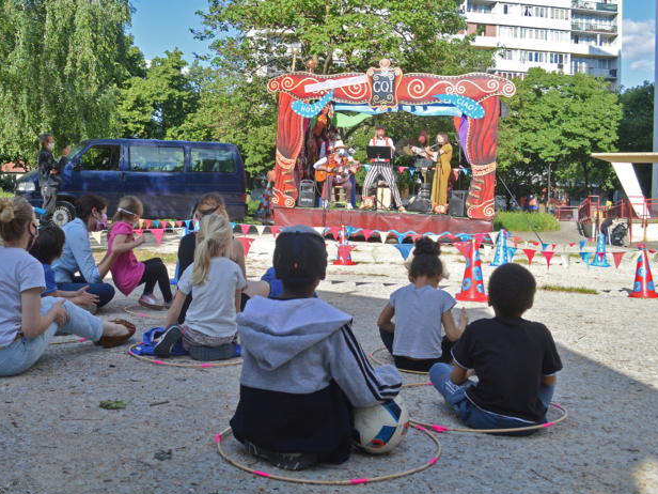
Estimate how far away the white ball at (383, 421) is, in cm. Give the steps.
Opposite edges: (380, 403), (379, 453)
True size ≈ 23.3 cm
Size in pixels = sqrt((380 - 379)^2 + (453 - 403)^2) = 50 px
Focal length ≈ 650 px
Distance from the camera = focal length * true size / size in pixels = 650 * 23.3 / 50 = 302.9 cm
